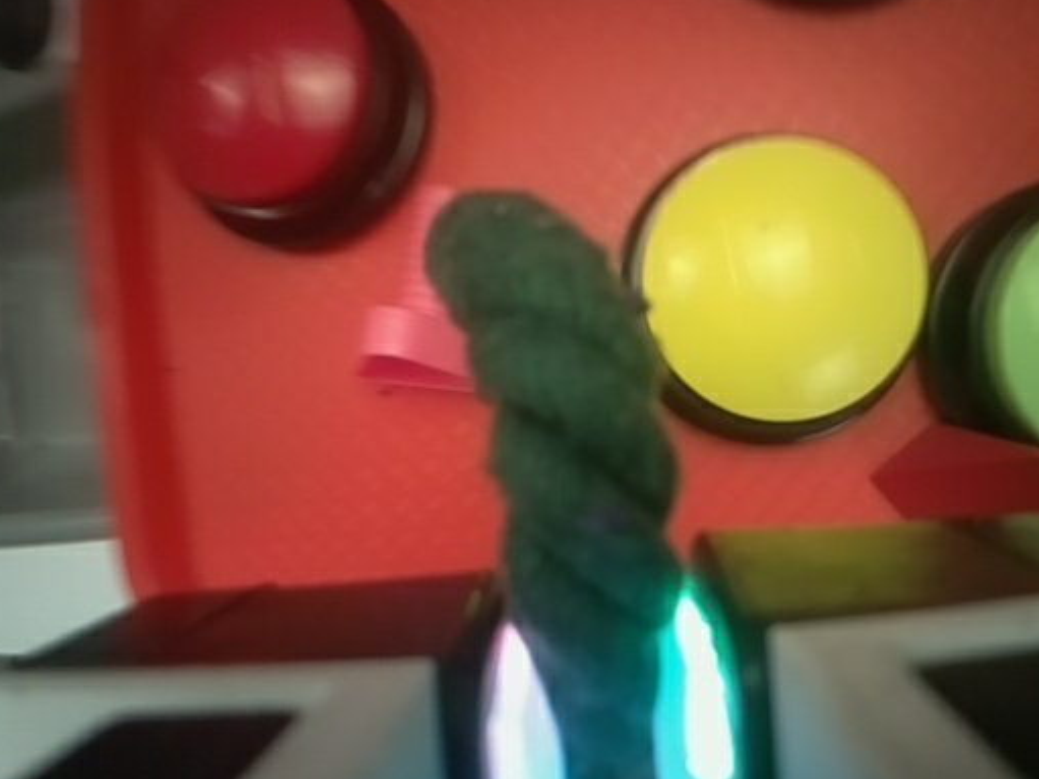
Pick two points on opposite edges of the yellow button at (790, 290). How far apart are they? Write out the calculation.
Real size ≈ 7.4 cm
Edges: (727, 144), (844, 415)
Apparent size = √((844 - 727)² + (415 - 144)²) = 295 px
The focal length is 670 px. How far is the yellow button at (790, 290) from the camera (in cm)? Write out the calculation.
Depth = focal length × real size / apparent size = 670 × 7.4 / 295 = 16.8 cm
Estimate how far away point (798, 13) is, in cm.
19.9
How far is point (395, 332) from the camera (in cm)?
16.2
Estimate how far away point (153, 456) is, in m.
0.214
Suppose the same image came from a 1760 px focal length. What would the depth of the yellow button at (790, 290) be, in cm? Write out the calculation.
Depth = focal length × real size / apparent size = 1760 × 7.4 / 295 = 44.1 cm
